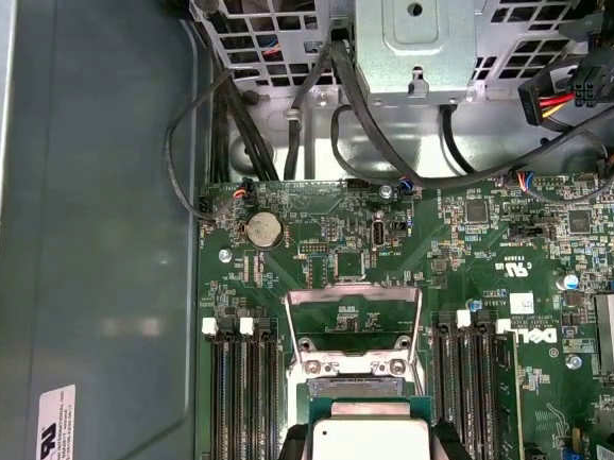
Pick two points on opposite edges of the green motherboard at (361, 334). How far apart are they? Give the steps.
Actual size ~ 22.0 cm
Edge pixels: (200, 334), (598, 334)
Apparent size = 598 - 200 = 398 px
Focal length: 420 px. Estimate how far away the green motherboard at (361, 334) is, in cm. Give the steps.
Depth = focal length * actual size / apparent size = 420 * 22.0 / 398 = 23.2 cm
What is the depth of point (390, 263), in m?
0.24
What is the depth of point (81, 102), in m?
0.15
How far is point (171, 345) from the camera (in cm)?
21.5
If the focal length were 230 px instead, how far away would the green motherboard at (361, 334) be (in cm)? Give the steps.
Depth = focal length * actual size / apparent size = 230 * 22.0 / 398 = 12.7 cm
